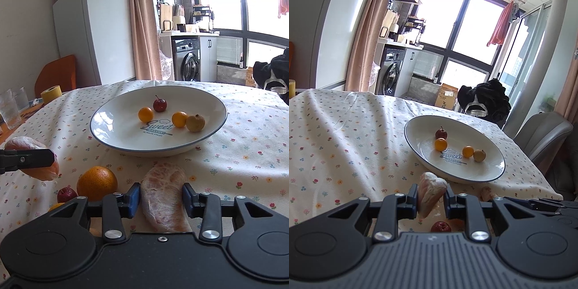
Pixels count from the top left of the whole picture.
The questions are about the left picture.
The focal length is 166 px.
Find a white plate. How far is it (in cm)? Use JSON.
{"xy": [118, 124], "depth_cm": 26.7}
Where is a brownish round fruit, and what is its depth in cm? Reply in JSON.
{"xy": [195, 122], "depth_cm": 22.5}
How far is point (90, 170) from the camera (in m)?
0.147
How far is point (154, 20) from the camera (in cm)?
98.6
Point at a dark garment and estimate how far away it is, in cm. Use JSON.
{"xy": [284, 73], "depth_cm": 74.4}
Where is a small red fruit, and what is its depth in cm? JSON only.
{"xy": [67, 194], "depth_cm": 14.9}
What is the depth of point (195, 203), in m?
0.091
